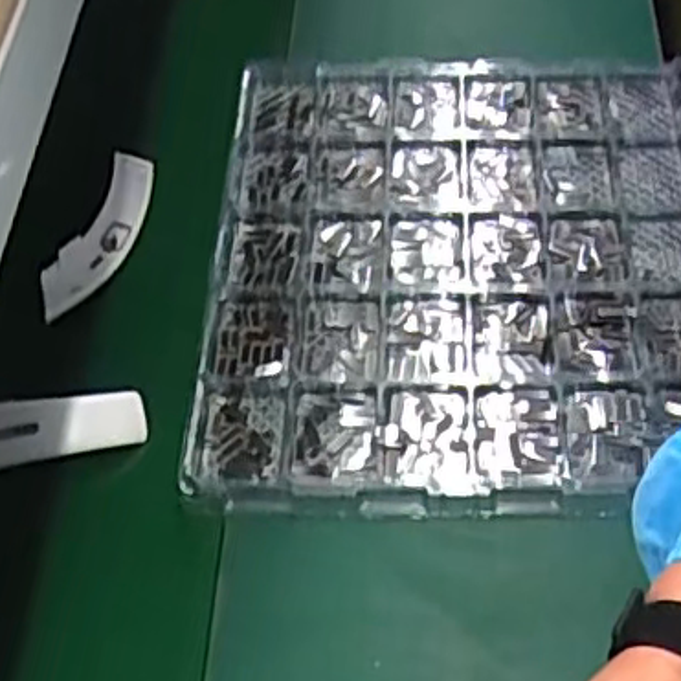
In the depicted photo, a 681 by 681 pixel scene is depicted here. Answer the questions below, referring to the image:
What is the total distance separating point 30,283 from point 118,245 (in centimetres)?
9.7

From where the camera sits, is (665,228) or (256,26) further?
(256,26)

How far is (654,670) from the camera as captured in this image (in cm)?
34.5

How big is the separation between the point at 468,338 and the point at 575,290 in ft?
0.34

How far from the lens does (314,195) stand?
3.182ft

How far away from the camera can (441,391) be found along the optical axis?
2.686 ft

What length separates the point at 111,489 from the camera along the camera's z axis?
0.93 metres

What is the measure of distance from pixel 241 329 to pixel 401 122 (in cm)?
28.8

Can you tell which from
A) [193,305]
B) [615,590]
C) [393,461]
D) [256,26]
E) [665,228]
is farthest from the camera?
[256,26]

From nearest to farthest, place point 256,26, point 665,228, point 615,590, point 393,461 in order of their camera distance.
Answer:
point 615,590
point 393,461
point 665,228
point 256,26

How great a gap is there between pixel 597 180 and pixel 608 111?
0.10 m

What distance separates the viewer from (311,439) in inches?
31.66

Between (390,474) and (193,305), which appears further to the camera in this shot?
(193,305)

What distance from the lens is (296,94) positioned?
1.07 meters

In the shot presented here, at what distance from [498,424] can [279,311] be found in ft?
0.71

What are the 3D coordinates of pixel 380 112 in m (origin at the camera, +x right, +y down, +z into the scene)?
(0.041, -0.224, 1.027)

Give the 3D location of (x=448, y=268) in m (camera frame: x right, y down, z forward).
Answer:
(0.095, -0.062, 0.897)

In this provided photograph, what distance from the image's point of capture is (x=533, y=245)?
0.91m

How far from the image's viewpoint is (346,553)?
75.9cm

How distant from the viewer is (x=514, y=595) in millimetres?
718

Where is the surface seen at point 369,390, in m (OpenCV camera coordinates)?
(0.024, 0.040, 0.828)

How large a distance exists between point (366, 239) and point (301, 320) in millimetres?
107

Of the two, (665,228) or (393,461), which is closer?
(393,461)
